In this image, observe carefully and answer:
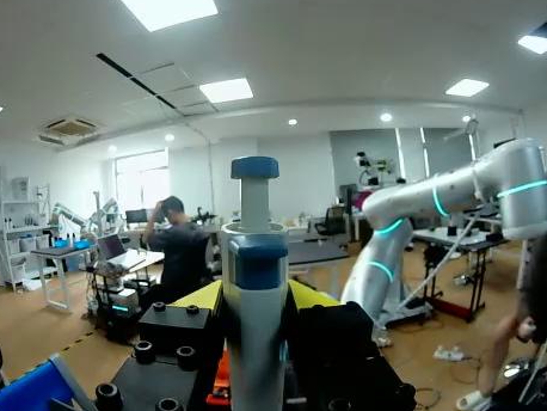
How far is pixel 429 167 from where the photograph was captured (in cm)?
519.9

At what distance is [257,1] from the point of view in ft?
4.713

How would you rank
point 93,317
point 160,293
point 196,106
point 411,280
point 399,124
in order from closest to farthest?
point 160,293 < point 93,317 < point 411,280 < point 196,106 < point 399,124

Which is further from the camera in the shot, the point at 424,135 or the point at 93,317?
the point at 424,135

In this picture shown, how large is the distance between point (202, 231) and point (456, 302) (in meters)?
2.649

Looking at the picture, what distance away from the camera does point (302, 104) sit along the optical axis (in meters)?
3.702

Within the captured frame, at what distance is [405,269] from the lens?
337.4cm

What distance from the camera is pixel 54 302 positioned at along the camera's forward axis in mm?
2119

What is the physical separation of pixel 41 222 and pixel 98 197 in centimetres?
219.8

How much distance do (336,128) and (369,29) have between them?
130.83 inches

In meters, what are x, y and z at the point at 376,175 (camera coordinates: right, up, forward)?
(0.999, 0.279, 2.295)

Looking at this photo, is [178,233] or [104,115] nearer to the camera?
[178,233]

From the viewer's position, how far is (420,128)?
526.4 cm

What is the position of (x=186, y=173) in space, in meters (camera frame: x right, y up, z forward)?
(-1.908, 0.688, 5.355)

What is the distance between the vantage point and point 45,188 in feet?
11.011

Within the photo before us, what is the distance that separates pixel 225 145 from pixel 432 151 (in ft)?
16.191

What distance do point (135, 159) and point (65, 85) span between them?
3.690 m

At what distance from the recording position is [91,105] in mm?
2510

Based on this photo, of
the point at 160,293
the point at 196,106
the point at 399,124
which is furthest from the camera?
the point at 399,124

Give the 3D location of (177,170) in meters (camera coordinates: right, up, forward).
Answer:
(-2.144, 0.775, 5.358)

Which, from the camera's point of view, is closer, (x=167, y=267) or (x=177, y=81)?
(x=167, y=267)

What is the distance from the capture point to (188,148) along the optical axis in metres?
5.340

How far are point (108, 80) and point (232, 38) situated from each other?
1.451 metres
